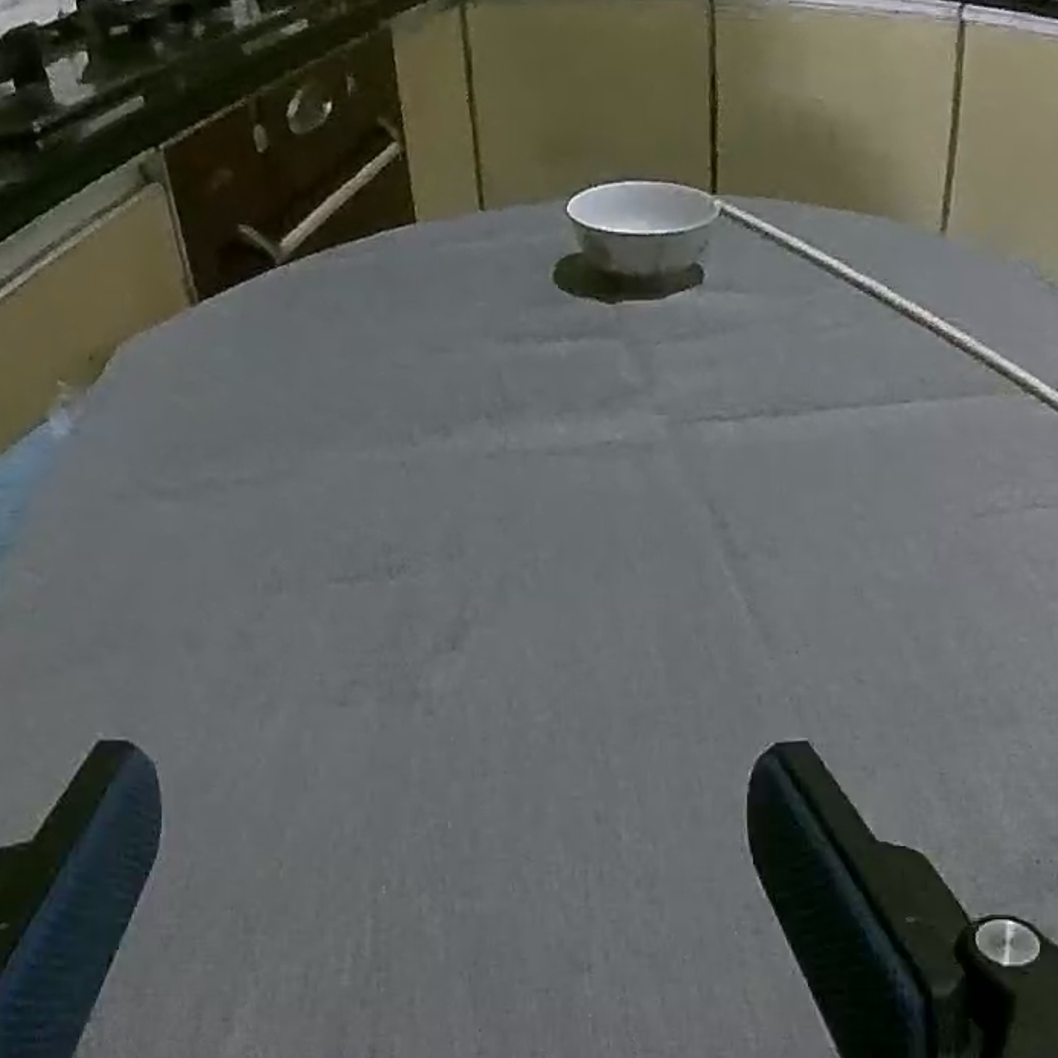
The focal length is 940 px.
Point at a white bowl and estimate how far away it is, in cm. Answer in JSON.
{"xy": [639, 229], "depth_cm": 63.5}
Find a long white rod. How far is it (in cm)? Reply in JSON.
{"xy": [740, 215], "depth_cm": 77.9}
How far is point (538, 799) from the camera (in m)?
0.345
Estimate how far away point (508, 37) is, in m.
1.462
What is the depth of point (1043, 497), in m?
0.445
